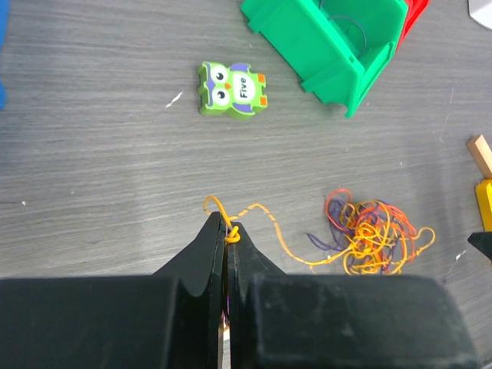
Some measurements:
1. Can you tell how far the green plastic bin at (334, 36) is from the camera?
0.316 metres.
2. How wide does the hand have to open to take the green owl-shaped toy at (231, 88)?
0.068 metres.
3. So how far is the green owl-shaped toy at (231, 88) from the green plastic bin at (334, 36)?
0.109 metres.
